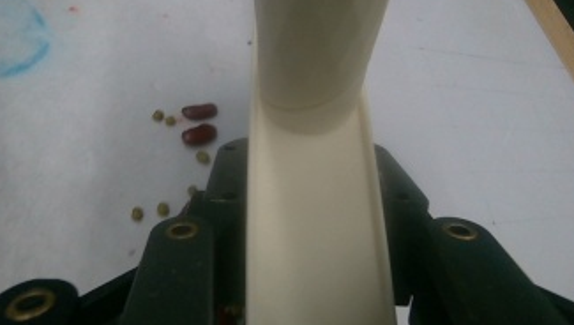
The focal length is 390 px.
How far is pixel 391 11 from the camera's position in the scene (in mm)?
266

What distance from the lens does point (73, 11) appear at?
16.9 centimetres

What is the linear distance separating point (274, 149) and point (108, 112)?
0.098 meters

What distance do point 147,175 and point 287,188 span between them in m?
0.085

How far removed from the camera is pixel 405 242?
3.14 inches

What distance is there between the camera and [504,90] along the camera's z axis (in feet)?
0.900

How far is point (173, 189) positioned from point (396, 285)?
9.9 centimetres

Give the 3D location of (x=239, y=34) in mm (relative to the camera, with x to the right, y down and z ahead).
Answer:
(-25, -68, 201)

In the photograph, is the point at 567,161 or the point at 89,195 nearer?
the point at 89,195

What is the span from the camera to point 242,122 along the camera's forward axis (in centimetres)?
17.7

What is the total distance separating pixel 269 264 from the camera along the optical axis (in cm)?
7.4

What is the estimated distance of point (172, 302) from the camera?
0.055 meters

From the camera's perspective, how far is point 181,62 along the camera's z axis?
0.587 feet

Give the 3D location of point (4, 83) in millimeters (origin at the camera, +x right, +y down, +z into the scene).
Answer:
(-110, -31, 143)

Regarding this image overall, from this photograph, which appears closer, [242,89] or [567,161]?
[242,89]

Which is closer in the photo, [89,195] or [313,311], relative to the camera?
[313,311]

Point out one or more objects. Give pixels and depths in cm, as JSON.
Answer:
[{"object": "brush", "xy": [309, 168], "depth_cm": 8.6}]

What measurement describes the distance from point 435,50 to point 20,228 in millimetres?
256
